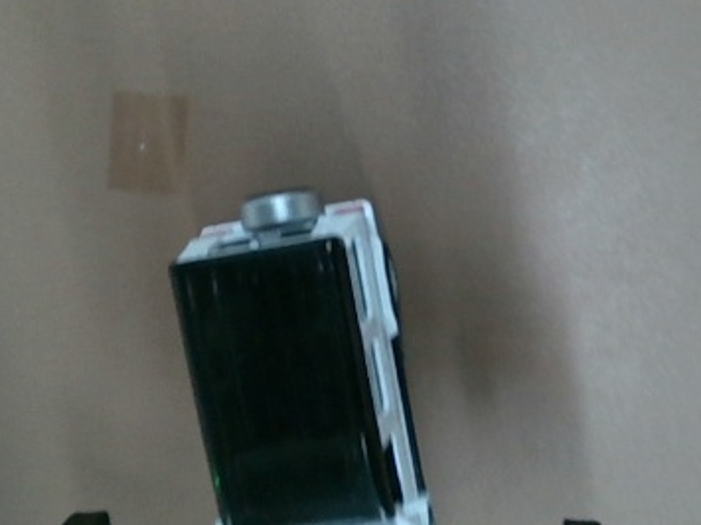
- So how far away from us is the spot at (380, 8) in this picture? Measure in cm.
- It's roughly 22.0 cm from the lens.
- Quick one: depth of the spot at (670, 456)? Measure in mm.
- It's about 222 mm away.
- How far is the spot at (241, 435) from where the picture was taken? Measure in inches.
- The depth is 6.5 in.
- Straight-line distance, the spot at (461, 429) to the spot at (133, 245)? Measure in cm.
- Roughly 11.4 cm in a straight line.
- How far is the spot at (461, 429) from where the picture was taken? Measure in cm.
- I'd say 22.9 cm.
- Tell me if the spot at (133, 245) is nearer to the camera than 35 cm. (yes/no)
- yes
